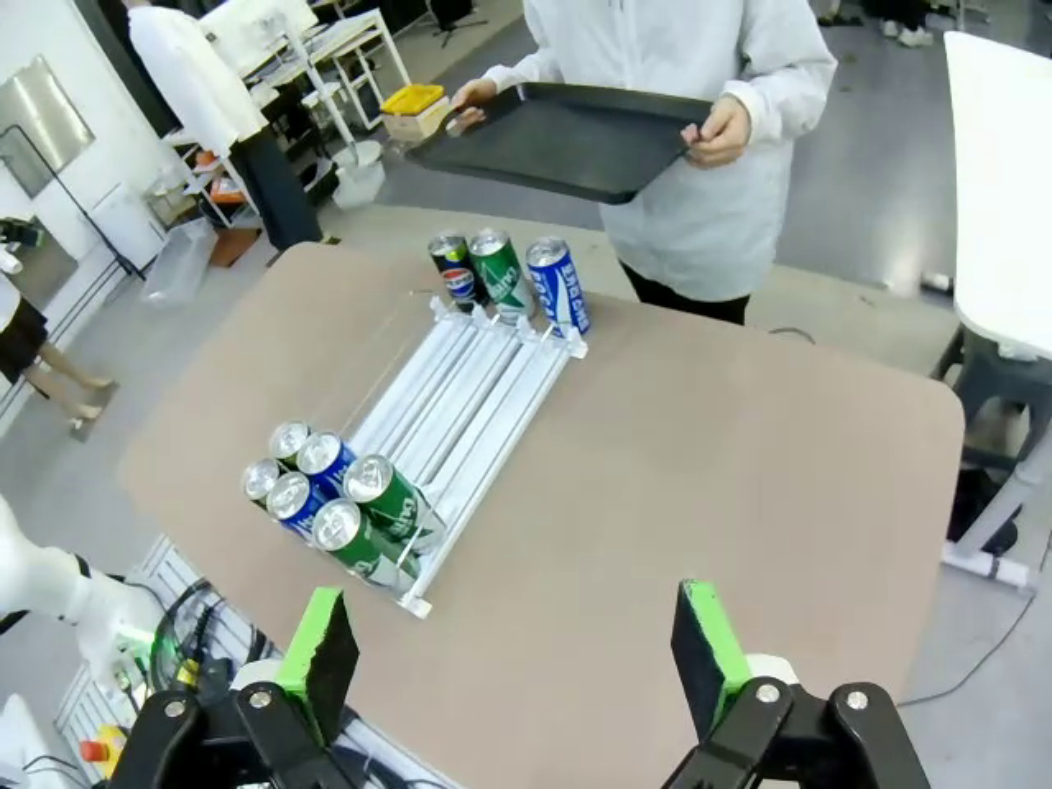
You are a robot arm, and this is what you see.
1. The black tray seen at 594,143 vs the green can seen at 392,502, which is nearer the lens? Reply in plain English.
Looking at the black tray seen at 594,143 and the green can seen at 392,502, what sits nearer the lens is the green can.
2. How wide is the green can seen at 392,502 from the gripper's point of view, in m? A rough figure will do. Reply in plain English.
Edge to edge, the green can seen at 392,502 spans 0.05 metres.
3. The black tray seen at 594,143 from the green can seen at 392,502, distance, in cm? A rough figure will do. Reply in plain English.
The direct distance between the black tray seen at 594,143 and the green can seen at 392,502 works out to 53 centimetres.
